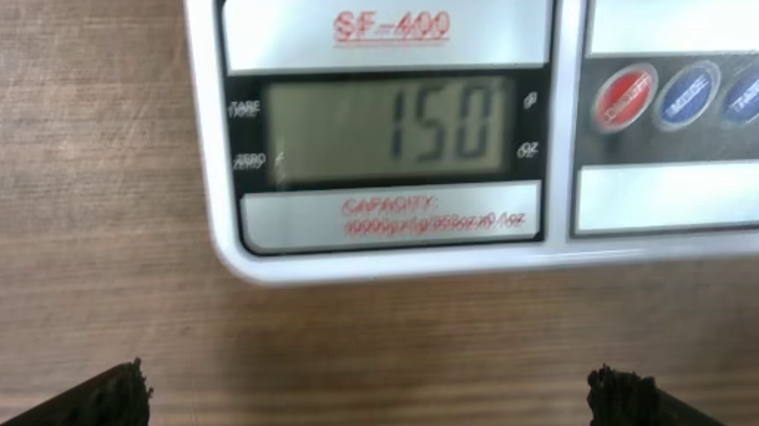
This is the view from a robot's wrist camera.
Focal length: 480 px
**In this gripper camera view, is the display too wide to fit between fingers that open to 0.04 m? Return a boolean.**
False

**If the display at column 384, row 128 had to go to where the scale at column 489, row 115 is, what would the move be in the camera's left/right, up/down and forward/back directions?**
0.02 m right, 0.00 m up, 0.00 m forward

